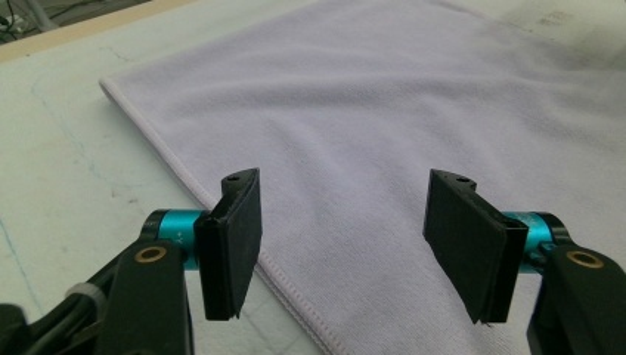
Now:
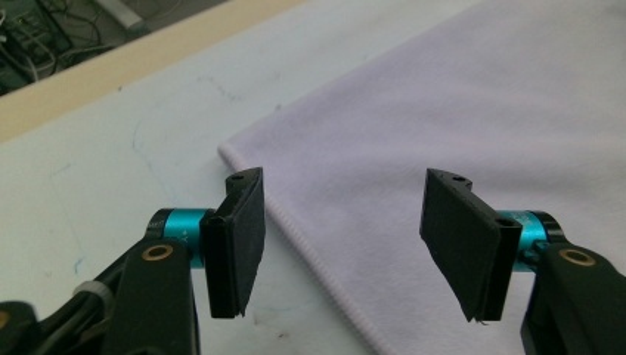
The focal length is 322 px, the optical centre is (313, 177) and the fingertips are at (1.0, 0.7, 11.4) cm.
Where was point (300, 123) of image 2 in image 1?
[171, 68]
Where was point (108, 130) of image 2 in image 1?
[11, 81]
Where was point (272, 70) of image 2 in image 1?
[162, 40]
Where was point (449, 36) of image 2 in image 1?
[306, 16]
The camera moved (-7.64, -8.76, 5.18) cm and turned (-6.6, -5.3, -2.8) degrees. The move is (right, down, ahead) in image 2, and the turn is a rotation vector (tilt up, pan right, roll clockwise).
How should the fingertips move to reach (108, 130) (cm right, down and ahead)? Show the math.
Same point in image 1: (11, 81)
Lens distortion: small
Corrected for the turn = (11, 81) rotated by (6.6, 5.3, 2.8) degrees = (57, 35)
Disparity in y = 35 - 130 = -95 px
Pixels from centre = 35 - 177 = -142 px
Depth = (focal length * move down - pixels from centre * move ahead) / disparity = (322 * (-8.76) - (-142) * 5.18) / (-95) = (-2820.72 - (-735.56)) / (-95) = -2085.16 / (-95) = 21.9 cm
Right of the camera: about -14.1 cm
Down from the camera: about -3.2 cm
Offset = (right, down, depth) - fingertips = (-14.1, -3.2, 21.9) - (1.0, 0.7, 11.4) = (-15.1, -3.9, 10.5) cm
Between the fingers? no
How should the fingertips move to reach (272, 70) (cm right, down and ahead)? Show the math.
Same point in image 1: (162, 40)
Lens distortion: small
Corrected for the turn = (162, 40) rotated by (6.6, 5.3, 2.8) degrees = (197, -7)
Disparity in y = -7 - 70 = -77 px
Pixels from centre = -7 - 177 = -184 px
Depth = (focal length * move down - pixels from centre * move ahead) / disparity = (322 * (-8.76) - (-184) * 5.18) / (-77) = (-2820.72 - (-953.12)) / (-77) = -1867.6 / (-77) = 24.3 cm
Right of the camera = (x - centre x) * depth / focal length = (272 - 313) * 24.3 / 322 = -3.1 cm
Down from the camera = (y - centre y) * depth / focal length = (70 - 177) * 24.3 / 322 = -8.1 cm
Offset = (right, down, depth) - fingertips = (-3.1, -8.1, 24.3) - (1.0, 0.7, 11.4) = (-4.1, -8.8, 12.9) cm
Between the fingers? no
